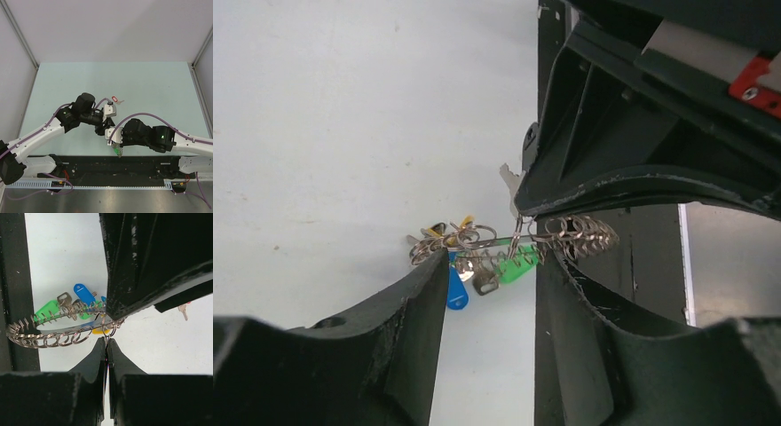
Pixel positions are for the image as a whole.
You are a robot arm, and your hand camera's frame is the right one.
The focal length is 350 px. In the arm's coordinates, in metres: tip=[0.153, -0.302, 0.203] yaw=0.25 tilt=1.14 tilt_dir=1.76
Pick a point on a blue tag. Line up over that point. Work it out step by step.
Blue tag: pixel (457, 288)
Spot straight below the gripper: (472, 283)
Gap right in the image: about -0.014 m
Gap up in the image: about -0.005 m
Image right, in the arm's axes = (cos(yaw), sin(yaw)) = (cos(0.25), sin(0.25)) = (0.969, 0.247)
Image up, in the arm's axes = (-sin(yaw), cos(yaw)) = (-0.247, 0.969)
Move = gap right * image right + gap up * image up = -0.014 * (0.969, 0.247) + (-0.005) * (-0.247, 0.969) = (-0.012, -0.008) m
Goal = tip + move = (0.153, -0.302) + (-0.012, -0.008) = (0.141, -0.310) m
Distance to move = sqrt((-0.012)^2 + (-0.008)^2) = 0.014 m
Lined up already (within 0.02 m)? 0.014 < 0.02, so yes
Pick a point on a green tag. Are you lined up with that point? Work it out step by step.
Green tag: pixel (515, 264)
Spot straight below the gripper: (472, 283)
Gap right in the image: about 0.042 m
Gap up in the image: about 0.019 m
Image right, in the arm's axes = (cos(yaw), sin(yaw)) = (cos(0.25), sin(0.25)) = (0.969, 0.247)
Image up, in the arm's axes = (-sin(yaw), cos(yaw)) = (-0.247, 0.969)
Move = gap right * image right + gap up * image up = 0.042 * (0.969, 0.247) + 0.019 * (-0.247, 0.969) = (0.036, 0.029) m
Goal = tip + move = (0.153, -0.302) + (0.036, 0.029) = (0.189, -0.273) m
Distance to move = sqrt(0.036^2 + 0.029^2) = 0.046 m
Lined up (within 0.02 m)? 0.046 >= 0.02, so no
